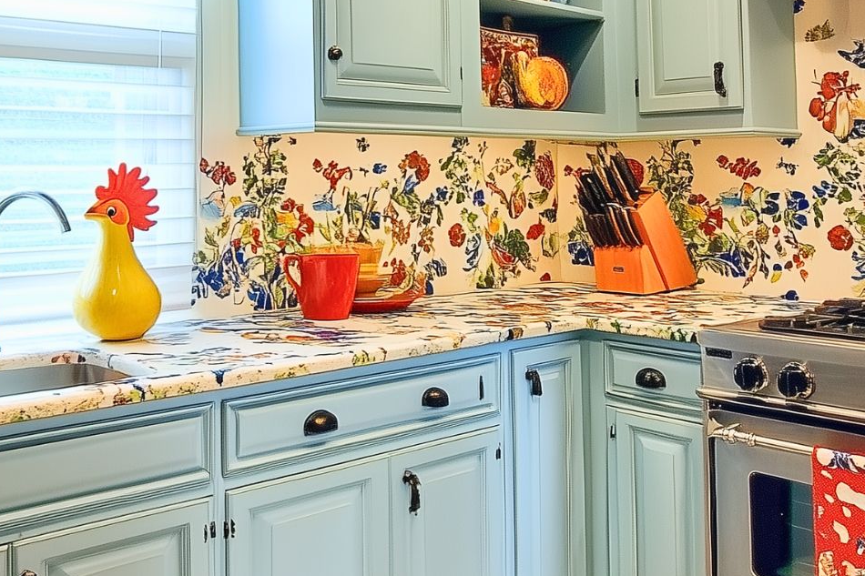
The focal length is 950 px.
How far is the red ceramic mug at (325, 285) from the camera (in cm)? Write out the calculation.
Edges: (282, 266), (359, 266)
Real span ≈ 19.1 cm
Span in the image = 359 - 282 = 77 px
Depth = focal length · real span / span in the image = 950 · 19.1 / 77 = 235.6 cm
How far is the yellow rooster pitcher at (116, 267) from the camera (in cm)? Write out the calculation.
Edges: (121, 163), (121, 341)
Real span ≈ 39.3 cm
Span in the image = 341 - 163 = 178 px
Depth = focal length · real span / span in the image = 950 · 39.3 / 178 = 209.7 cm
